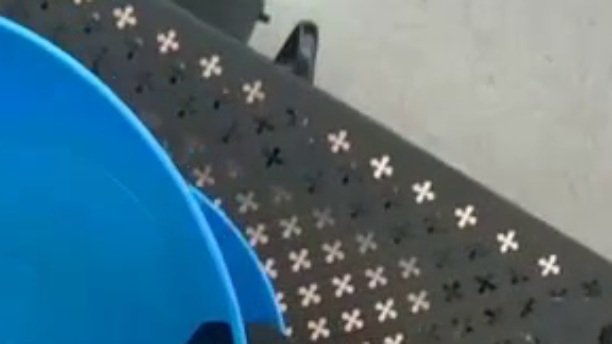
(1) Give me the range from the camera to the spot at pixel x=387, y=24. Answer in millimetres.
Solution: 1308
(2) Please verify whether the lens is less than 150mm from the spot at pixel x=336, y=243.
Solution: no
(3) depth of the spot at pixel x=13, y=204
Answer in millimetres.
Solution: 136
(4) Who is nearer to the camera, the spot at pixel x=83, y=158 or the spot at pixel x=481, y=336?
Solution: spot at pixel x=83, y=158
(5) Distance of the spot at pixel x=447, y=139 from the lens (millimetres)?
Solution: 1291
